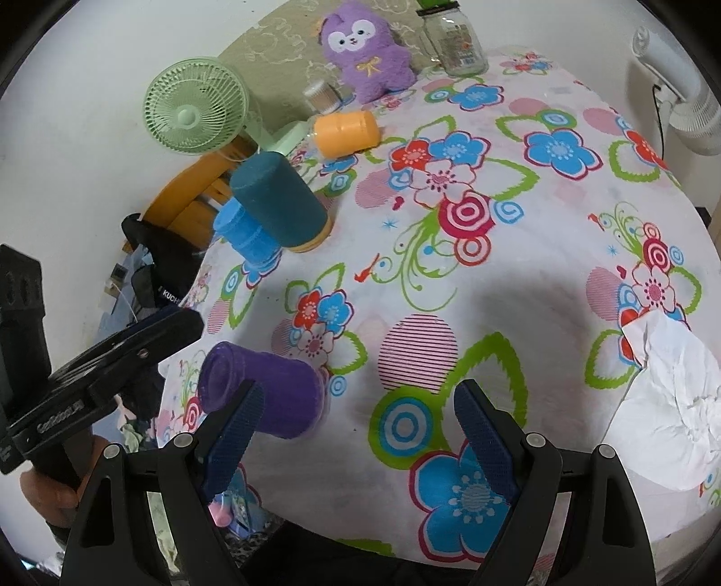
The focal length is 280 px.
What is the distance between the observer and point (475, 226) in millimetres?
200

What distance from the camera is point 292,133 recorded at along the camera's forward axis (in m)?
0.489

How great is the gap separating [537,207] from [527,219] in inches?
0.65

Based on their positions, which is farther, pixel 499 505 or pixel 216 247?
pixel 216 247

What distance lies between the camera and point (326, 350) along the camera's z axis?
0.745ft

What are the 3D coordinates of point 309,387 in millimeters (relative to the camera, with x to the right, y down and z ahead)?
(-36, 58, 196)

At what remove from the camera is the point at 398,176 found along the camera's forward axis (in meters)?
0.273

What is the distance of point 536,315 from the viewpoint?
0.150m

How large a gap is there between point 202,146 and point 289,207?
14.24 inches

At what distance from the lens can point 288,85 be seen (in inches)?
18.37

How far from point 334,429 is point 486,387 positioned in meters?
0.112

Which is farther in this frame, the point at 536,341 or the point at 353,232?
the point at 353,232

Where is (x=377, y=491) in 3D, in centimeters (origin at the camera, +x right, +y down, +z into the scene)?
(1.3, 12.1, 15.5)

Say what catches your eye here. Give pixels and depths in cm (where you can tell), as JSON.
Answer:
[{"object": "crumpled white paper", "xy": [676, 401]}, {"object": "orange cup", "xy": [346, 133], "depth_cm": 30.1}]

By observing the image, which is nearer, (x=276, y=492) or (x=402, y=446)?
(x=402, y=446)

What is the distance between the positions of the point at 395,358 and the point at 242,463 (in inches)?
7.21

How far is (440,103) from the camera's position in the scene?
0.304 meters

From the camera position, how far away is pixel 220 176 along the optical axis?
687 millimetres
